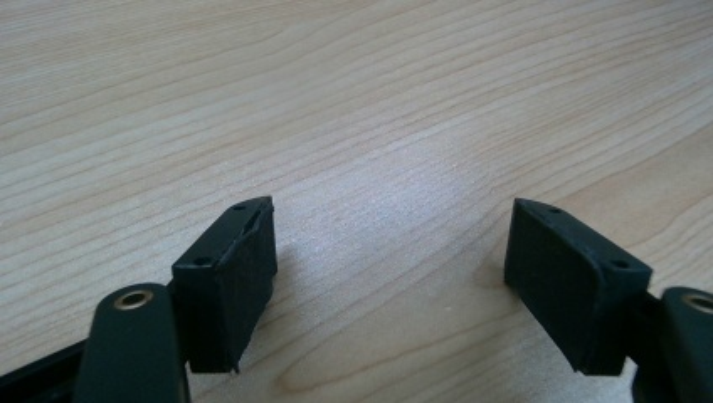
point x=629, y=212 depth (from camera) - 0.119 meters.
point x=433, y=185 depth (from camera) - 0.122 meters.
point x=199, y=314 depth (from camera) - 0.066 meters.
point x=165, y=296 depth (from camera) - 0.063 meters.
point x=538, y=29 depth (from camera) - 0.160 meters.
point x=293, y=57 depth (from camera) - 0.151 meters.
